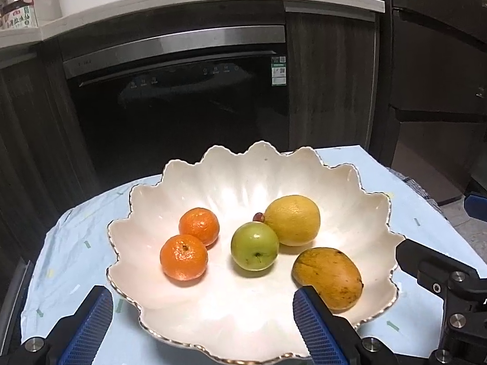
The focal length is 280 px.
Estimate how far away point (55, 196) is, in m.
0.583
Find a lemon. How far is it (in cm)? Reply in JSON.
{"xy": [293, 220], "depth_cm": 26.3}
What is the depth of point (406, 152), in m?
0.729
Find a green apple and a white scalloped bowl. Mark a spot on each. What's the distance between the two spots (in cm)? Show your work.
Green apple: at (254, 246), depth ≈ 25.3 cm
White scalloped bowl: at (376, 208), depth ≈ 25.0 cm
Difference in the image plane ≈ 14.0 cm
Depth difference = 25.3 - 25.0 = 0.3 cm
Distance = sqrt(difference in the image plane^2 + depth difference^2) = sqrt(14.0^2 + 0.3^2) = 14.0 cm
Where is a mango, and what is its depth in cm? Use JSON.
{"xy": [329, 278], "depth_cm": 21.4}
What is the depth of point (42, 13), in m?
0.576
